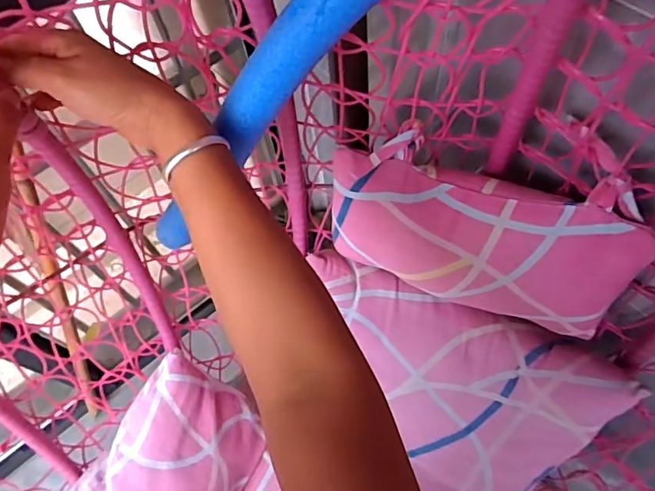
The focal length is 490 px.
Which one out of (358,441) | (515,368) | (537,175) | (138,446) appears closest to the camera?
(358,441)

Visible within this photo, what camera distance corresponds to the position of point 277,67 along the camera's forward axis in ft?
1.030

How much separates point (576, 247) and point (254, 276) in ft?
1.025

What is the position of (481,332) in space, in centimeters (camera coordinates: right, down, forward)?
(19.3, 10.9, 60.8)

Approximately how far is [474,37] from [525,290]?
268mm

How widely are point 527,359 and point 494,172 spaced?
0.796 feet

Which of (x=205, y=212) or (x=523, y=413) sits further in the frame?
(x=523, y=413)

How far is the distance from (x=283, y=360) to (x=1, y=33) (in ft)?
0.864

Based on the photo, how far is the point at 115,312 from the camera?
646 millimetres

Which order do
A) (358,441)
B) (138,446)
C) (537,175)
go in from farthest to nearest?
(138,446) > (537,175) > (358,441)

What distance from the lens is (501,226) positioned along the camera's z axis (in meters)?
0.474

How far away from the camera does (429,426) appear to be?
0.654m

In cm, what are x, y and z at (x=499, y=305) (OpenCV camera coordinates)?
(19.5, 6.8, 54.5)

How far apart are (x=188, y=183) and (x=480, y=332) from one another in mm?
430

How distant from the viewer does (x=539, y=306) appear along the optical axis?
509 mm

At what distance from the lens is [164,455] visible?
65.7 cm

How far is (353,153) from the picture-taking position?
515 mm

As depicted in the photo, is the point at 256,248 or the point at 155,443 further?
the point at 155,443

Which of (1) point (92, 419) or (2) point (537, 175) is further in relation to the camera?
(1) point (92, 419)

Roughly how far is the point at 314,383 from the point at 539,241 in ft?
0.942

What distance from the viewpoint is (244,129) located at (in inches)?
13.80

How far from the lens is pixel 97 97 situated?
1.024ft

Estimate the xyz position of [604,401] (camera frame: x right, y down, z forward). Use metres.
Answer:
(0.310, 0.174, 0.539)
